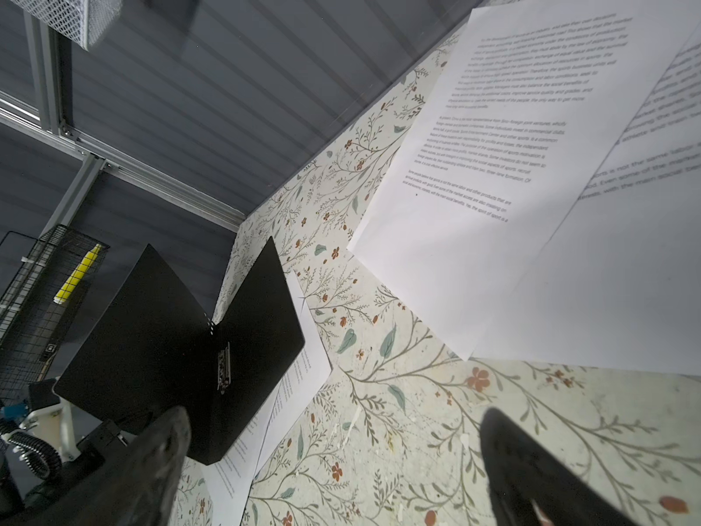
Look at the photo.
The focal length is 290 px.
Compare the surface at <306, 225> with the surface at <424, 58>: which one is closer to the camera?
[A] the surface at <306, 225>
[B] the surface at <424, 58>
B
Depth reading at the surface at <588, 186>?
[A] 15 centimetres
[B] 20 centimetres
B
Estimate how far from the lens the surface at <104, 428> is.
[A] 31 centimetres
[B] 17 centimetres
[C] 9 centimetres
A
